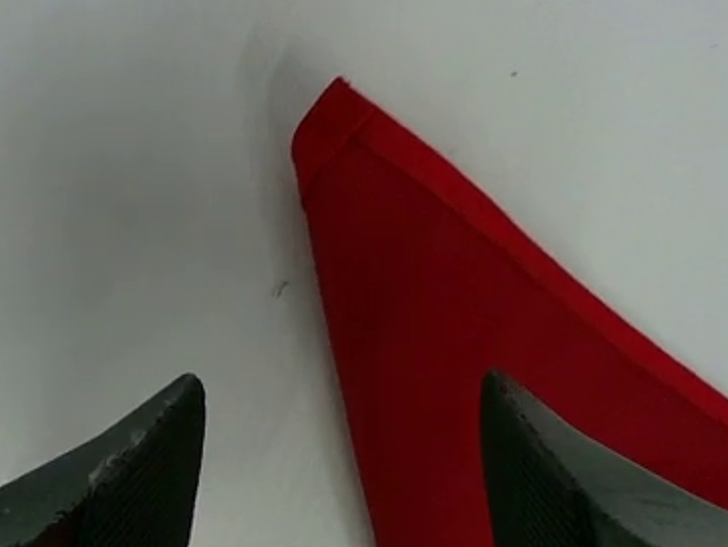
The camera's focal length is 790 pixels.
pixel (612,21) depth estimate: 23.5 centimeters
camera-to-pixel (379,220) distance: 19.6 centimeters
pixel (143,310) depth estimate: 17.5 centimeters
estimated depth of pixel (153,153): 17.6 centimeters
closer one (pixel (107,391), pixel (459,192)): pixel (107,391)
